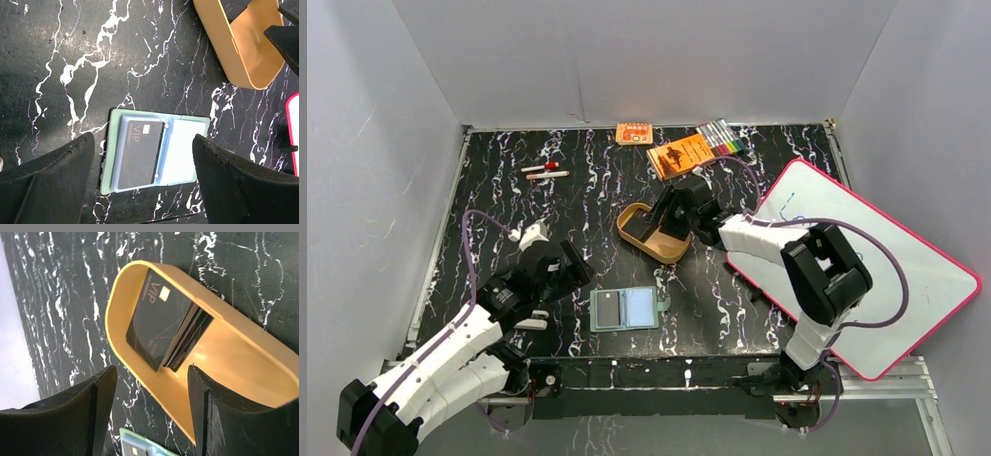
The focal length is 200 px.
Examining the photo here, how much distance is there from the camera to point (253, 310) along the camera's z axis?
0.153 meters

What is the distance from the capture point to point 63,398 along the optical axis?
0.284ft

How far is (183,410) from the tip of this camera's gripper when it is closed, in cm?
6.4

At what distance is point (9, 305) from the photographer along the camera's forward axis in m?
0.592

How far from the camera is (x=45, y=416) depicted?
5.7 centimetres

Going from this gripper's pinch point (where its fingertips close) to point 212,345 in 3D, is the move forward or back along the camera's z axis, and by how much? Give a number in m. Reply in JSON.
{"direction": "forward", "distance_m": 0.030}

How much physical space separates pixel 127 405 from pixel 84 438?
227mm

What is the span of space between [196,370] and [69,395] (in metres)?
0.074

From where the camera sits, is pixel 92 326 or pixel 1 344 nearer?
pixel 92 326

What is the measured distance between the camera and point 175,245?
189 millimetres

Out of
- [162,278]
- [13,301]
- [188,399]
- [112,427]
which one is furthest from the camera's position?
[13,301]

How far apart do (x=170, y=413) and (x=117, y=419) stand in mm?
181

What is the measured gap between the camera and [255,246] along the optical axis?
14.3 cm

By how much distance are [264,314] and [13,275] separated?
23.89 inches

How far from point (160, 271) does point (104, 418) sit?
111 mm

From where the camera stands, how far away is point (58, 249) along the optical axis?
34.5 centimetres

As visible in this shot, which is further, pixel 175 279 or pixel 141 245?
pixel 141 245

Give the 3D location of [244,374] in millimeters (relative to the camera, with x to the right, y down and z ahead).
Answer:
(80, 26, 164)

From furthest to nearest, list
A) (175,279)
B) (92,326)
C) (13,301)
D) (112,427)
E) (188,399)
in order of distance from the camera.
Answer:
(13,301) > (112,427) > (92,326) > (188,399) > (175,279)

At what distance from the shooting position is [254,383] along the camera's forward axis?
160 mm

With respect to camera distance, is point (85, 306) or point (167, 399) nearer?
point (167, 399)

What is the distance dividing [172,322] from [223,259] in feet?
0.215

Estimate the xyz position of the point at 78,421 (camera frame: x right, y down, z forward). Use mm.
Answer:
(-27, 29, 78)

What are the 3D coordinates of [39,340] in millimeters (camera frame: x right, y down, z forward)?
(-267, -8, 510)

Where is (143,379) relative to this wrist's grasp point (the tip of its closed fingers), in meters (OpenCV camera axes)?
(-0.007, 0.015, 0.050)

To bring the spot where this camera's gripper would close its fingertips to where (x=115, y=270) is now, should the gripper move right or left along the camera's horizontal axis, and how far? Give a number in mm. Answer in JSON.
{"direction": "left", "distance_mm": 44}

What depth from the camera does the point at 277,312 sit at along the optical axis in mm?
142
